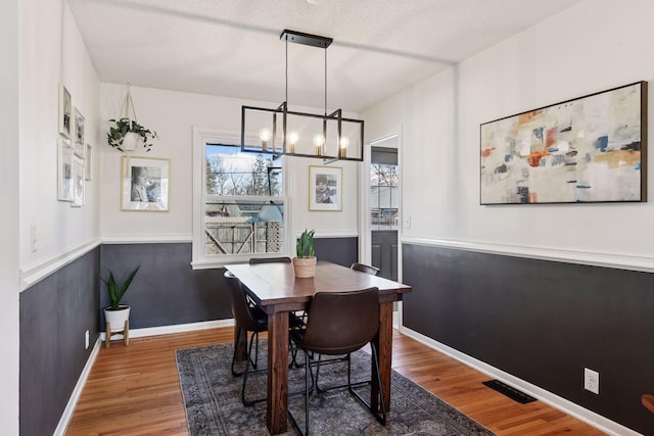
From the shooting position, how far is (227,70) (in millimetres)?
3469

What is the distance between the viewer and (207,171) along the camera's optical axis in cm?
423

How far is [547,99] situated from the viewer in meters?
2.53

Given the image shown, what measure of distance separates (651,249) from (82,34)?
3.84 meters

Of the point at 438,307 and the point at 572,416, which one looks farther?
the point at 438,307

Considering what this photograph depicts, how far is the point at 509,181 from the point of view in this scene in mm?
2770

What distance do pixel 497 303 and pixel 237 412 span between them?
6.46 ft

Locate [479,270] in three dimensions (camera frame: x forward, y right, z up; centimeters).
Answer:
(303, 121, -41)

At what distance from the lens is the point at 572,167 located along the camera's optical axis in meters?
2.34

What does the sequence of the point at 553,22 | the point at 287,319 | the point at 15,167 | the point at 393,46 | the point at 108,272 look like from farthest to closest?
the point at 108,272 > the point at 393,46 > the point at 553,22 > the point at 287,319 > the point at 15,167

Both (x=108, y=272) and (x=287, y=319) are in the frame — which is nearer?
(x=287, y=319)

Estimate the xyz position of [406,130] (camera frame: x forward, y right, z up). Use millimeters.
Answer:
(3965, 819, 909)

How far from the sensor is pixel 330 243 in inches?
187

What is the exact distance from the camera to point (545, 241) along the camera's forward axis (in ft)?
8.29

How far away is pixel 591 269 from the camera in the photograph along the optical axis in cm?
226

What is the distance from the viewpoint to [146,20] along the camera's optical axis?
2.59m

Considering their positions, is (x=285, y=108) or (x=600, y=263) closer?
(x=600, y=263)

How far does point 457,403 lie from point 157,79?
3734 mm

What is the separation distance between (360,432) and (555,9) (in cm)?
283

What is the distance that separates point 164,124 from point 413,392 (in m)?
3.43

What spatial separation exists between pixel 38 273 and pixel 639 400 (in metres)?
3.03

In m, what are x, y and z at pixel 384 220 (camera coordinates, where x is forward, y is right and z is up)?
(5.64, 0.85, -0.03)

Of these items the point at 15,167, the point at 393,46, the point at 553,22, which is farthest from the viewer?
the point at 393,46
